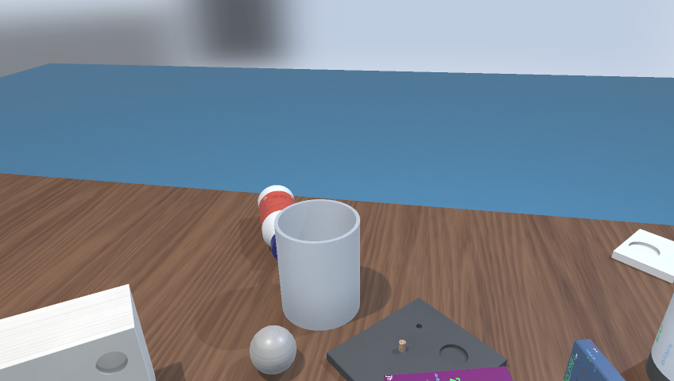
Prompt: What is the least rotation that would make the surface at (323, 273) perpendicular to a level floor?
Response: 0°

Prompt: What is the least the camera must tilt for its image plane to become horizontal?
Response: 63°

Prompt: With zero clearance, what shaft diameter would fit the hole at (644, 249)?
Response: 2.7 cm

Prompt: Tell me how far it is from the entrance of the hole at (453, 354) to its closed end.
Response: 0.3 cm

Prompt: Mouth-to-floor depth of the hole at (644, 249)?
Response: 0.3 cm

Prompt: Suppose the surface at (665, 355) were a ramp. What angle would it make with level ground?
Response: 90°

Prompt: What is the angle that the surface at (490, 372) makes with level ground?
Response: 0°

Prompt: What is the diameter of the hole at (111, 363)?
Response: 1.8 cm

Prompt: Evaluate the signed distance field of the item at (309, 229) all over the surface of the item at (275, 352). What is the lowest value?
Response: 2.7 cm

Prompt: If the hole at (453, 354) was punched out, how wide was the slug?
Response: 2.1 cm

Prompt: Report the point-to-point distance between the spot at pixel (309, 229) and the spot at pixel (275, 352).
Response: 12.2 cm

